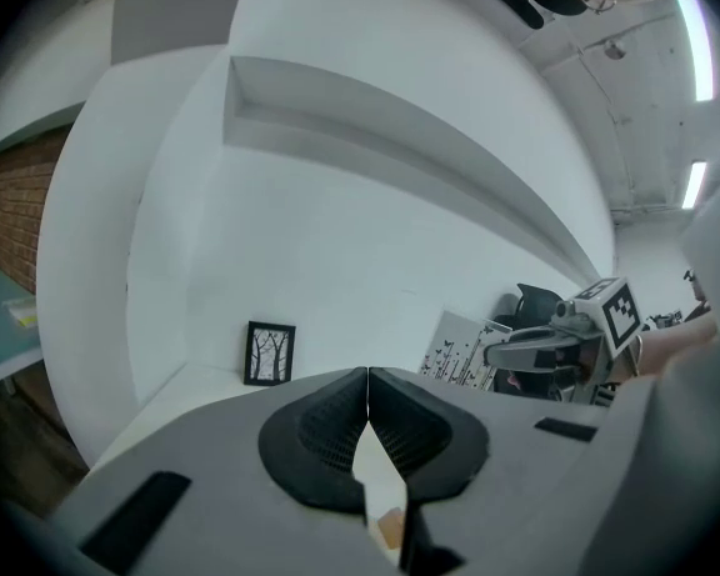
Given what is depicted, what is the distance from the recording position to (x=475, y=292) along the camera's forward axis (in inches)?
24.51

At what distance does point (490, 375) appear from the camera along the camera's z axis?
7.37 inches

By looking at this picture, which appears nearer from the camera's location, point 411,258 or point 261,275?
point 261,275

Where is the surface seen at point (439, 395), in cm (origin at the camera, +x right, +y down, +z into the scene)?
(3.2, 4.5, 6.9)

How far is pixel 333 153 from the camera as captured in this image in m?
0.429

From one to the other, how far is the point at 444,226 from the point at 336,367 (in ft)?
1.753

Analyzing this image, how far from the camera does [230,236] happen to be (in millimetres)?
384

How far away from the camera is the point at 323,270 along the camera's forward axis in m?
0.459

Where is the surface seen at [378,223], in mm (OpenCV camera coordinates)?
(49, -175, 488)

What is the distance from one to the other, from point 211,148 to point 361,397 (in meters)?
0.551

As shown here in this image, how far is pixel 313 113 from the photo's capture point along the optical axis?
0.390 metres

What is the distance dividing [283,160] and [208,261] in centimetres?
30.7

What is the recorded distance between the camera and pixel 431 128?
37.6 cm

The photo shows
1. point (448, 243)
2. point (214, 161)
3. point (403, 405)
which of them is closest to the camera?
point (403, 405)

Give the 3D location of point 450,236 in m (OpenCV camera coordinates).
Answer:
(0.296, -0.166, 0.565)

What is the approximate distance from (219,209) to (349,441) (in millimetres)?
507

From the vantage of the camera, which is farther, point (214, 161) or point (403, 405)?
point (214, 161)

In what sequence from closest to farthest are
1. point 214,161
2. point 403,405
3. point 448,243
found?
point 403,405, point 214,161, point 448,243

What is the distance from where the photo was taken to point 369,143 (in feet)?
1.479

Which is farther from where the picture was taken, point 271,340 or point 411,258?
point 411,258

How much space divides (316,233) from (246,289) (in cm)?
21.5

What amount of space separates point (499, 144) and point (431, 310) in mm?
574

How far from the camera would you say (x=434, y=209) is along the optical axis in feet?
1.760
